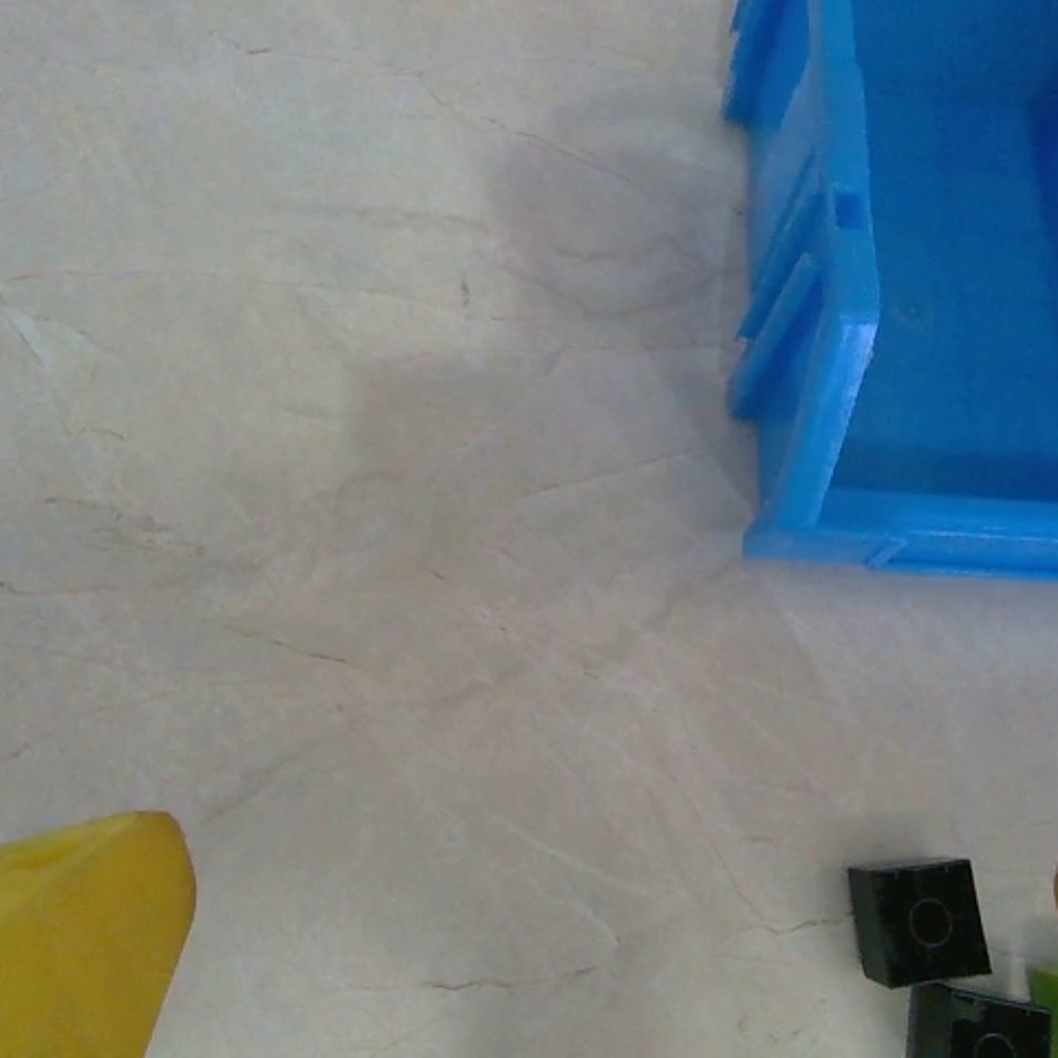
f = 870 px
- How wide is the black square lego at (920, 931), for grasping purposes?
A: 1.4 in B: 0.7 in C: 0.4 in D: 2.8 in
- A
